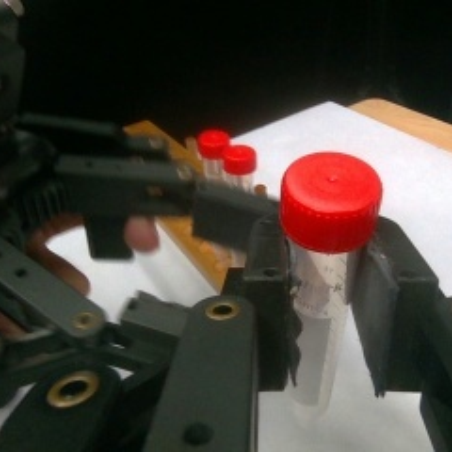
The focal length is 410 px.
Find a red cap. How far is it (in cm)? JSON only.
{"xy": [330, 196], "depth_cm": 6.6}
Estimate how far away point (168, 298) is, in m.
0.334
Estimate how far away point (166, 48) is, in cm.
104.3
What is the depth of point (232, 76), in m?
1.210
